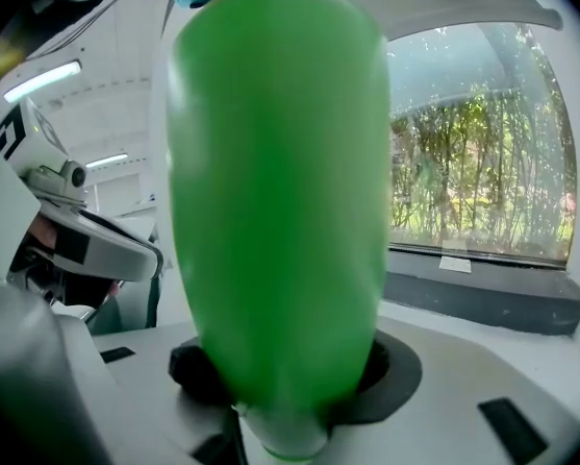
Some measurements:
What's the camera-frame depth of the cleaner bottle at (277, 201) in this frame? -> 0.042 m.
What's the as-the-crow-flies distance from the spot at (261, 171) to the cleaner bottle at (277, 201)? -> 0.009 m.
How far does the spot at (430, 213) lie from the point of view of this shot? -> 0.198 m.
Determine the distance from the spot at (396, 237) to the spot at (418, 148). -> 0.151 m.
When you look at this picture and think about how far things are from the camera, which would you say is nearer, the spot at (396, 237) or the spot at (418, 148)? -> The spot at (418, 148).
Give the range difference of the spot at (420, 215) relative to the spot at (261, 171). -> 0.171 m.
